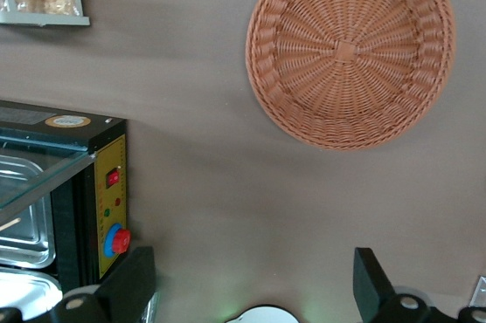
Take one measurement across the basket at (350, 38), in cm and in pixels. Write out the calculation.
Real size ~ 28.7 cm
Edges: (246, 43), (454, 43)
Size in the image = 454 - 246 = 208 px
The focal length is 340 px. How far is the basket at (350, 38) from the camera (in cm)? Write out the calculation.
Depth = focal length * real size / size in the image = 340 * 28.7 / 208 = 46.9 cm
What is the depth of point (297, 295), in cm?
68.8
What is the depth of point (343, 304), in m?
0.691
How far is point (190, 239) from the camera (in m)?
0.652
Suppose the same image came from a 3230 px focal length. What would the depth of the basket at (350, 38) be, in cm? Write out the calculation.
Depth = focal length * real size / size in the image = 3230 * 28.7 / 208 = 445.7 cm
